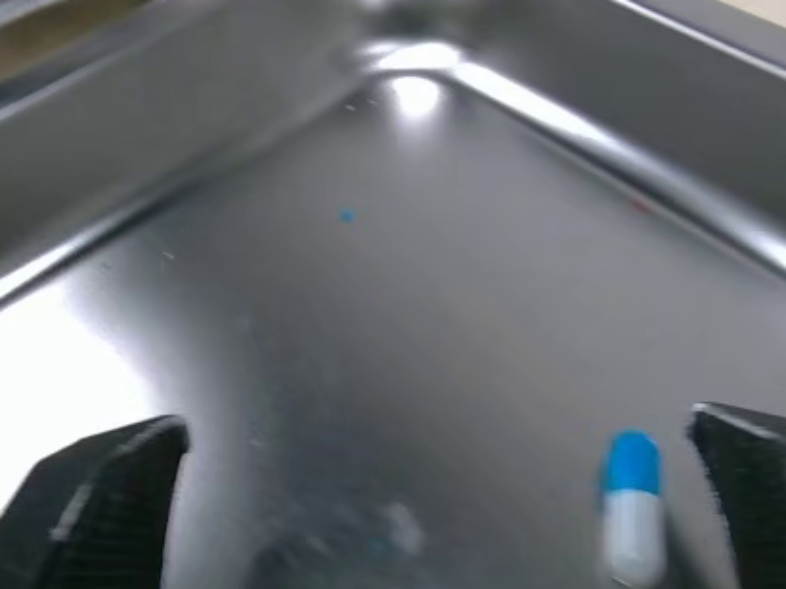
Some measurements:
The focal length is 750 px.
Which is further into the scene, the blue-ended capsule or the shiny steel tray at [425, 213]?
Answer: The shiny steel tray is farther.
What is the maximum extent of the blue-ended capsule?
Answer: I make the blue-ended capsule about 2.4 centimeters.
